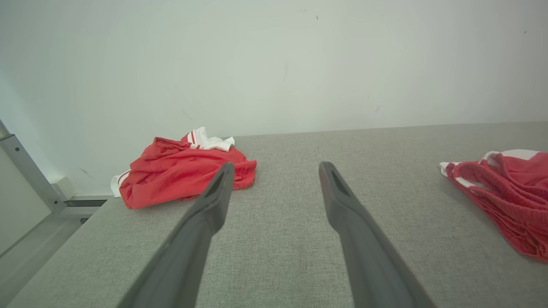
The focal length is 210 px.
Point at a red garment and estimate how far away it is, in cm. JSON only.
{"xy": [174, 169], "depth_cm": 28.5}
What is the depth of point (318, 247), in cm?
21.4
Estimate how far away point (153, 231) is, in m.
0.256
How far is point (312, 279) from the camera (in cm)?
19.0
